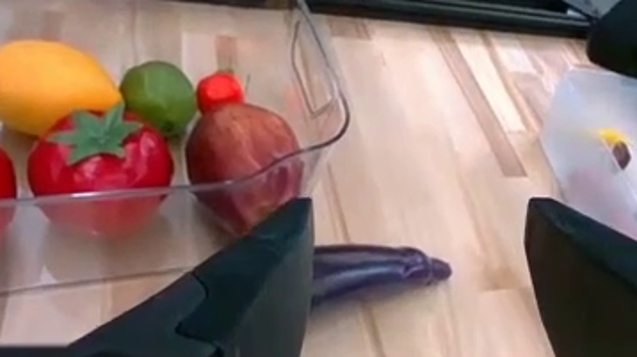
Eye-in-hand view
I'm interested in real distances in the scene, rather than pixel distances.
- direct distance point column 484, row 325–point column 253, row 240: 30.1 centimetres
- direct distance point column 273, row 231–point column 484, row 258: 32.5 centimetres
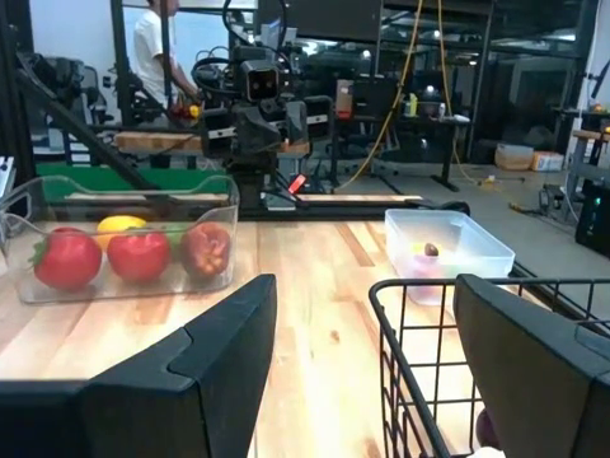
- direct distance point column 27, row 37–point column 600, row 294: 452.0 centimetres
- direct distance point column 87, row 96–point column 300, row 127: 201.6 centimetres
